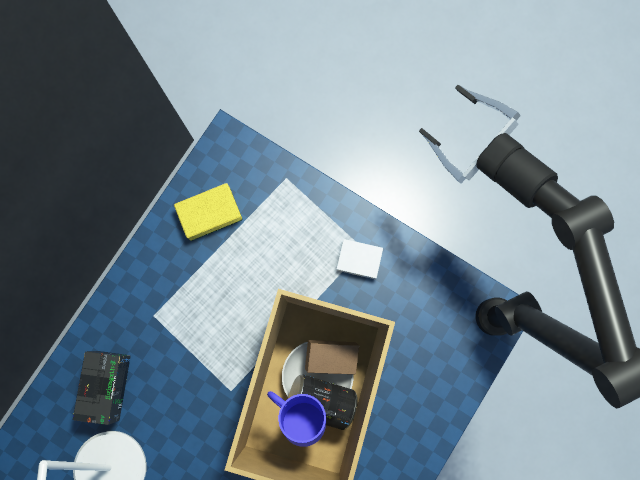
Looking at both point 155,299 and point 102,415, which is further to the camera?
point 155,299

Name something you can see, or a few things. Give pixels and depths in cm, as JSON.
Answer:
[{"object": "mug", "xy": [300, 418], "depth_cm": 115.5}, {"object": "sponge", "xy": [208, 212], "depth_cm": 131.8}]

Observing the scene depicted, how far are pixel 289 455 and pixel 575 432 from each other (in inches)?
38.87

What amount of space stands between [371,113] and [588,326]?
881 mm

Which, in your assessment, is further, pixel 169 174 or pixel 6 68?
pixel 169 174

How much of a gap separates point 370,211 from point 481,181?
0.747 meters

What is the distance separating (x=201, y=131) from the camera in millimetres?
2019

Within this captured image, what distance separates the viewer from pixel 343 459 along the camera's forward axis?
4.155 ft

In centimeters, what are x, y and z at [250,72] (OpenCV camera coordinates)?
(-21.0, -50.7, 204.6)

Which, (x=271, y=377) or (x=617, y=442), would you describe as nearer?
(x=271, y=377)

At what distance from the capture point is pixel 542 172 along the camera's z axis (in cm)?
94.1

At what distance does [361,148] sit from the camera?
2010mm

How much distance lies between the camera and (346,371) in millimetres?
1246

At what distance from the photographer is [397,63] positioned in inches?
80.70

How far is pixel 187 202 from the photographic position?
4.333 ft

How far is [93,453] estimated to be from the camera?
127.2 centimetres

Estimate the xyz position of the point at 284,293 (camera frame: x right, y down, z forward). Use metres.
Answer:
(-0.058, 0.088, 1.114)

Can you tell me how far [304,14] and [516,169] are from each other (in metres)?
1.308
